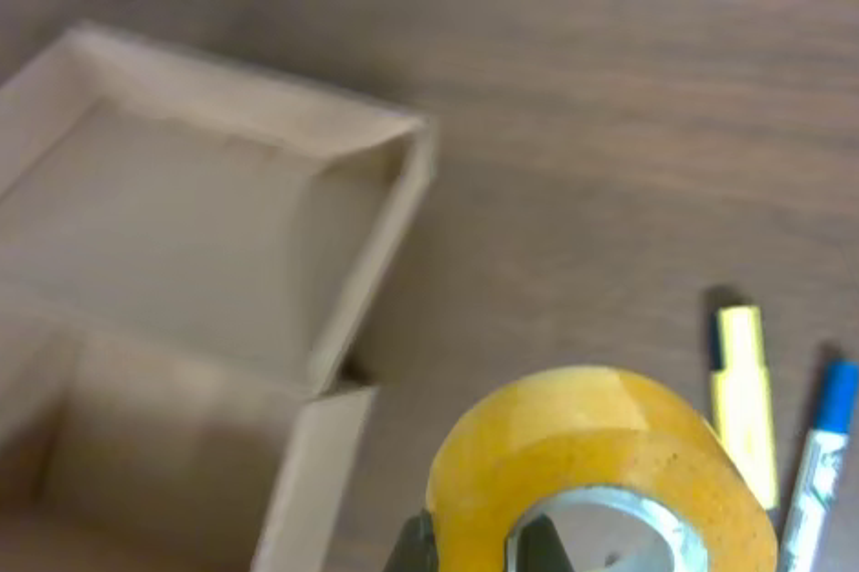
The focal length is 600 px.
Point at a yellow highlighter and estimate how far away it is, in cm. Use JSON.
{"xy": [741, 395], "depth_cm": 31.8}
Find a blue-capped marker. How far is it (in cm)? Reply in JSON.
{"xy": [827, 439], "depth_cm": 31.1}
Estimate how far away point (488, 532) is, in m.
0.083
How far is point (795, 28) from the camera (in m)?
0.331
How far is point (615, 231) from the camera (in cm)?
33.8
